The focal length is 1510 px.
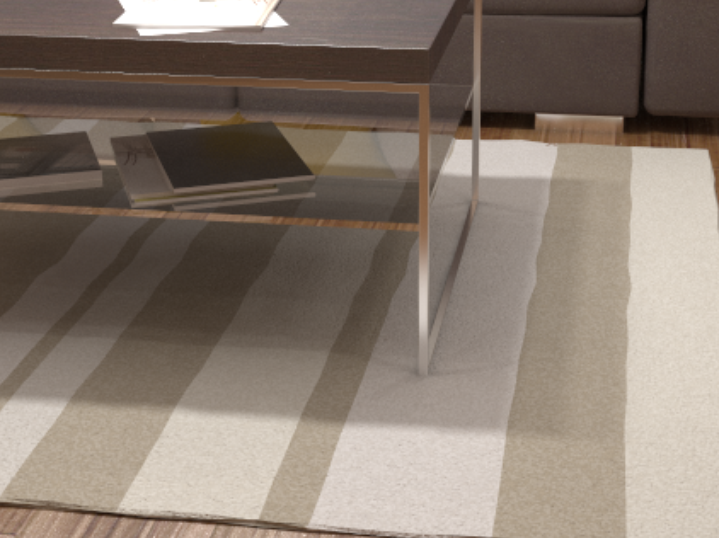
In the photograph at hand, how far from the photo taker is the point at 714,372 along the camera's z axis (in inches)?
97.9

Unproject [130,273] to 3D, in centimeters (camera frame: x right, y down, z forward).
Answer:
(-44, 1, 292)

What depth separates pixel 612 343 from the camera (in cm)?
260

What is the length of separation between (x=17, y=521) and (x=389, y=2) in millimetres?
1066

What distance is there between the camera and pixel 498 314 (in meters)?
2.71

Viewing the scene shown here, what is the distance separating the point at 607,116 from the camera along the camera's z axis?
373 centimetres

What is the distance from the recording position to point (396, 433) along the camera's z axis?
2.31 m

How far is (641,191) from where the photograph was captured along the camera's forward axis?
131 inches

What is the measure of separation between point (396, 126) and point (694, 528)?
3.64 ft

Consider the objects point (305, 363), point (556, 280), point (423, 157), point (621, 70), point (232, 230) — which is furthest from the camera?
point (621, 70)

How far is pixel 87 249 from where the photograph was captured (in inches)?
120

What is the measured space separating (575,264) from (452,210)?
39cm

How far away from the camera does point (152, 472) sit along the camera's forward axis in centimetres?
222

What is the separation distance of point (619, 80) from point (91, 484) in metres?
1.94

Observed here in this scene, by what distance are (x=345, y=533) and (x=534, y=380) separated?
0.53 metres

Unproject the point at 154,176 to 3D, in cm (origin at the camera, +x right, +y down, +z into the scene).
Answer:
(-35, -16, 260)

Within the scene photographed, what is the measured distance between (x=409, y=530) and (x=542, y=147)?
5.72 ft

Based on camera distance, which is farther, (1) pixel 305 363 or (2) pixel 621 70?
(2) pixel 621 70

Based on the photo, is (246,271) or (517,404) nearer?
(517,404)

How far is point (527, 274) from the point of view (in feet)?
9.44

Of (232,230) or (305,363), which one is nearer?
(305,363)

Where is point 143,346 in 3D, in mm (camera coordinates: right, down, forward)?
(-369, 131, 2616)

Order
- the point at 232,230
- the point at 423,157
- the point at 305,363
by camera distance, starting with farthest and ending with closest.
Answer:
the point at 232,230 → the point at 305,363 → the point at 423,157
